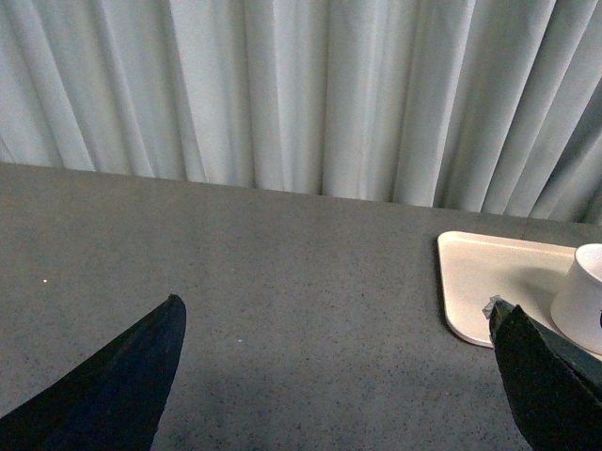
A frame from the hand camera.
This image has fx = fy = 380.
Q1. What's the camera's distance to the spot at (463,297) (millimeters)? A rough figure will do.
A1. 464mm.

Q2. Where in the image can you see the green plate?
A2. There isn't a green plate in this view.

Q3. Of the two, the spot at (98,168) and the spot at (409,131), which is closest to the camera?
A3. The spot at (409,131).

